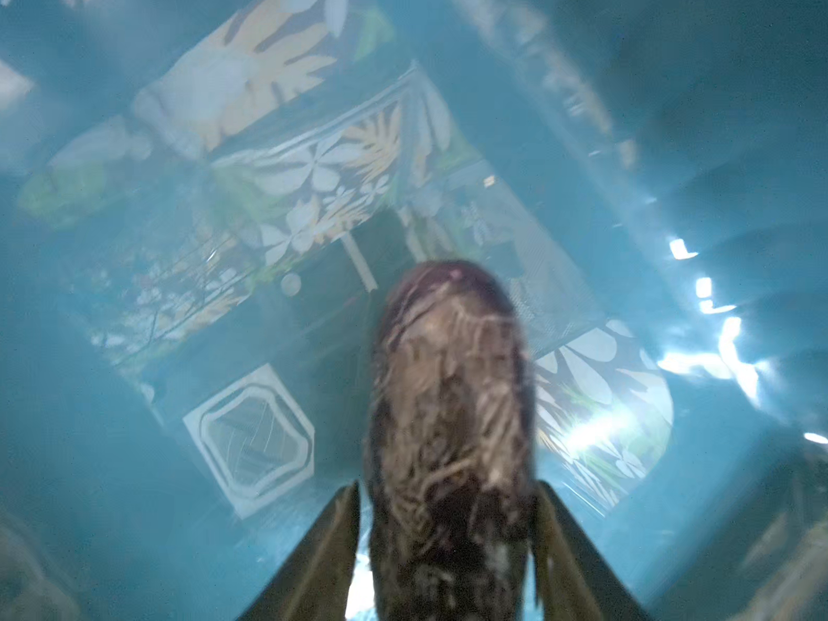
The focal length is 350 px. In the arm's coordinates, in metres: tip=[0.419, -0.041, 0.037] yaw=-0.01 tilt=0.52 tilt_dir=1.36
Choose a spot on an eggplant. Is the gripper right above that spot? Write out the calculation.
Eggplant: at (447, 427)
Going straight down, the gripper lands at: (443, 506)
Offset right in the picture ≈ -0.001 m
Offset up in the picture ≈ 0.025 m
Picture right, in the arm's axes = (cos(yaw), sin(yaw)) = (cos(-0.01), sin(-0.01)) = (1.000, -0.010)
Picture up, in the arm's axes = (-sin(yaw), cos(yaw)) = (0.010, 1.000)
Move = offset right × picture right + offset up × picture up = -0.001 × (1.000, -0.010) + 0.025 × (0.010, 1.000) = (-0.001, 0.025) m
New position = tip + move = (0.419, -0.041) + (-0.001, 0.025) = (0.418, -0.016) m
Length of the move = √((-0.001)² + 0.025²) = 0.025 m
Lined up (within 0.02 m)? 0.025 ≥ 0.02, so no
